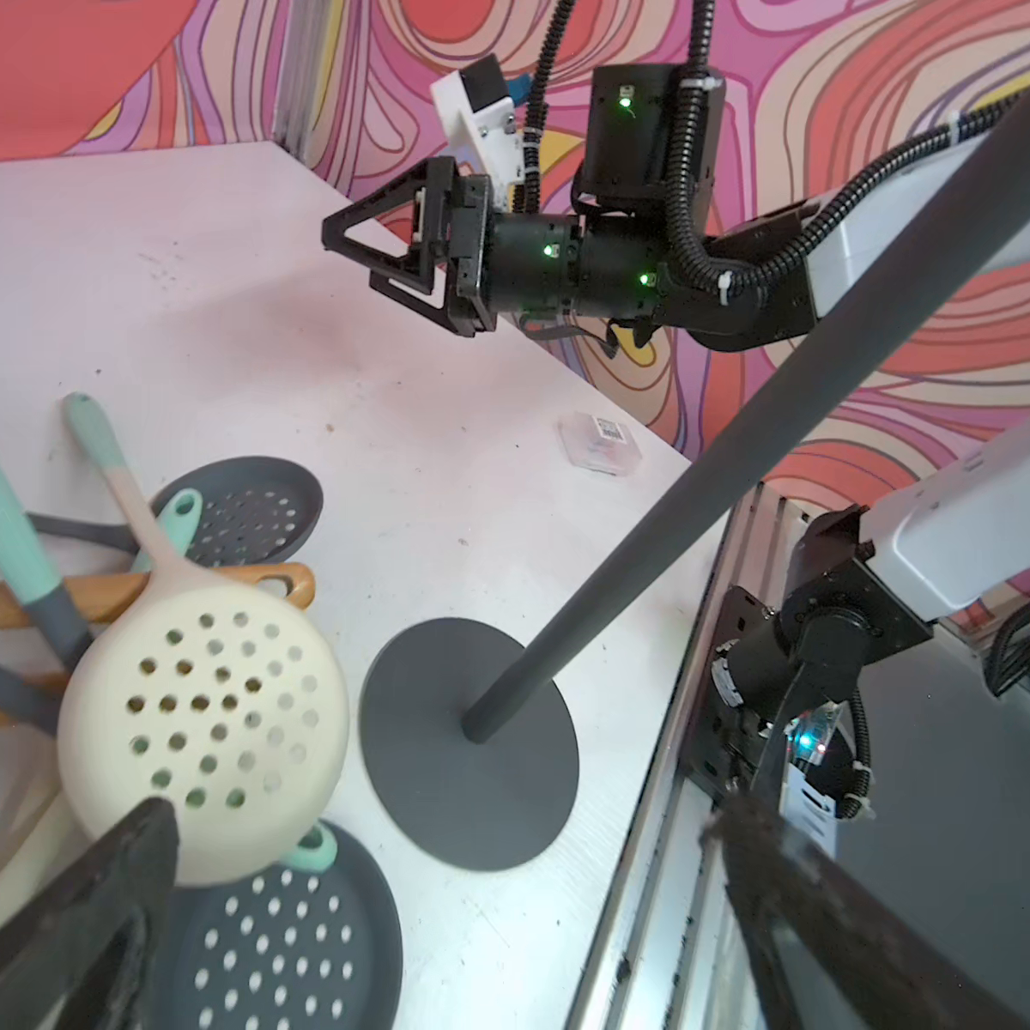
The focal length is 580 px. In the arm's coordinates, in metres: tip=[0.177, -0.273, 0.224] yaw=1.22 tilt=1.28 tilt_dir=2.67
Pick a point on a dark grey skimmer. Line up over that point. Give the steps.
Dark grey skimmer: at (280, 946)
Going straight down, the gripper lands at: (253, 1008)
Gap right in the image ≈ 0.006 m
Gap up in the image ≈ 0.020 m
Image right, in the arm's axes = (cos(yaw), sin(yaw)) = (cos(1.22), sin(1.22)) = (0.344, 0.939)
Image up, in the arm's axes = (-sin(yaw), cos(yaw)) = (-0.939, 0.344)
Move = gap right × image right + gap up × image up = 0.006 × (0.344, 0.939) + 0.020 × (-0.939, 0.344) = (-0.017, 0.013) m
Target = tip + move = (0.177, -0.273) + (-0.017, 0.013) = (0.160, -0.260) m
Length of the move = √((-0.017)² + 0.013²) = 0.021 m
Already lined up (within 0.02 m)? 0.021 ≥ 0.02, so no
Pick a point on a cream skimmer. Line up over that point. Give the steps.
Cream skimmer: at (209, 704)
Going straight down, the gripper lands at: (253, 1008)
Gap right in the image ≈ -0.045 m
Gap up in the image ≈ 0.069 m
Image right, in the arm's axes = (cos(yaw), sin(yaw)) = (cos(1.22), sin(1.22)) = (0.344, 0.939)
Image up, in the arm's axes = (-sin(yaw), cos(yaw)) = (-0.939, 0.344)
Move = gap right × image right + gap up × image up = -0.045 × (0.344, 0.939) + 0.069 × (-0.939, 0.344) = (-0.080, -0.019) m
Target = tip + move = (0.177, -0.273) + (-0.080, -0.019) = (0.097, -0.292) m
Length of the move = √((-0.080)² + (-0.019)²) = 0.082 m
Already lined up (within 0.02 m)? 0.082 ≥ 0.02, so no
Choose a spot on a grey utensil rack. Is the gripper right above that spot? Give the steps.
Grey utensil rack: at (691, 499)
Going straight down, the gripper lands at: (253, 1008)
Gap right in the image ≈ 0.089 m
Gap up in the image ≈ 0.107 m
Image right, in the arm's axes = (cos(yaw), sin(yaw)) = (cos(1.22), sin(1.22)) = (0.344, 0.939)
Image up, in the arm's axes = (-sin(yaw), cos(yaw)) = (-0.939, 0.344)
Move = gap right × image right + gap up × image up = 0.089 × (0.344, 0.939) + 0.107 × (-0.939, 0.344) = (-0.070, 0.120) m
Target = tip + move = (0.177, -0.273) + (-0.070, 0.120) = (0.107, -0.153) m
Length of the move = √((-0.070)² + 0.120²) = 0.139 m
Lined up (within 0.02 m)? 0.139 ≥ 0.02, so no
